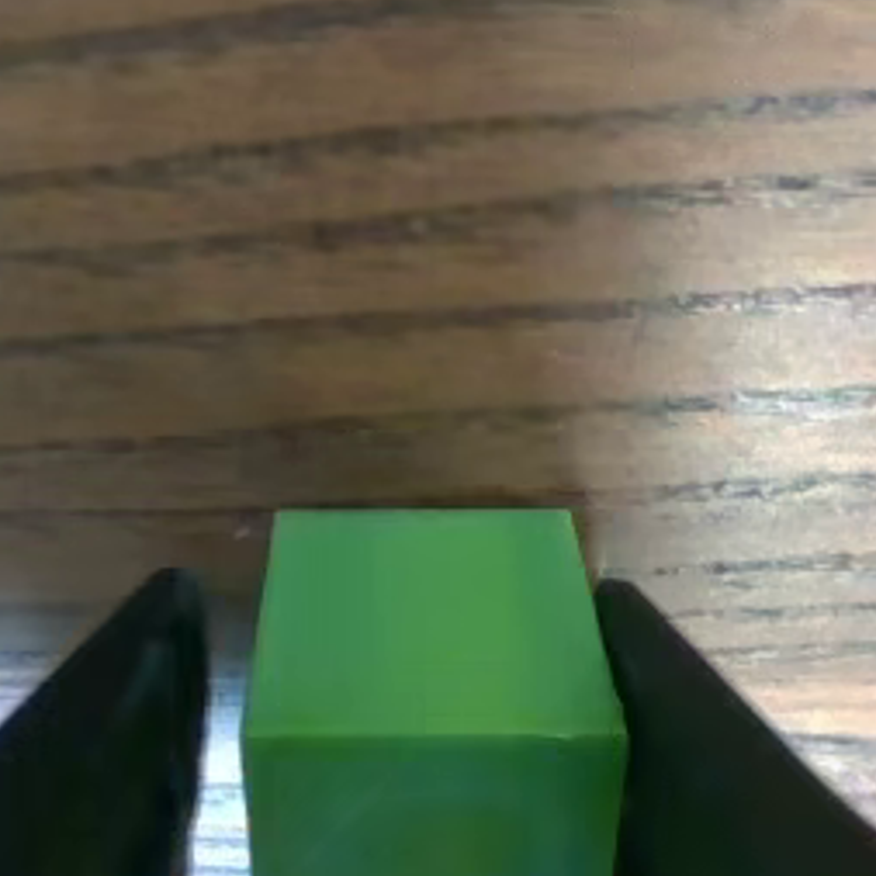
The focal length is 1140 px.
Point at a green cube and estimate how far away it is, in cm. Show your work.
Location: (434, 711)
Edge pixels: (251, 704), (618, 704)
Apparent size = 618 - 251 = 367 px
Actual size ≈ 2.5 cm
Distance from the camera = focal length · actual size / apparent size = 1140 · 2.5 / 367 = 7.8 cm
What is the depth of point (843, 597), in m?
0.106
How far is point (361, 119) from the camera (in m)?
0.088
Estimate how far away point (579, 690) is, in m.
0.080
